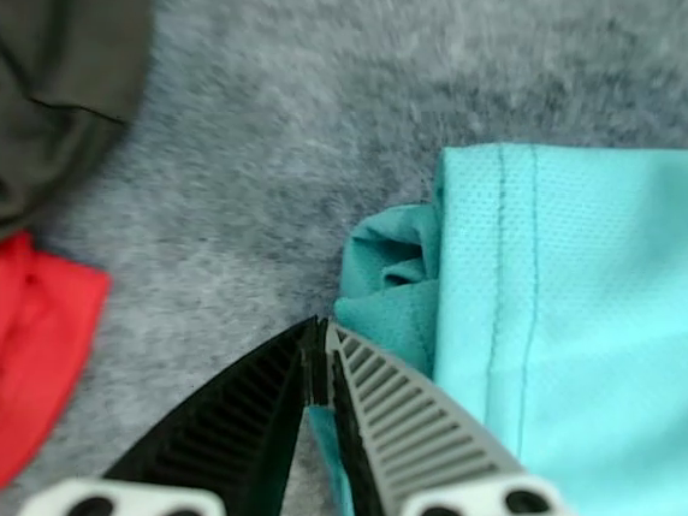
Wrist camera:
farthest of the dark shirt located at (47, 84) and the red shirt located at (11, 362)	The red shirt
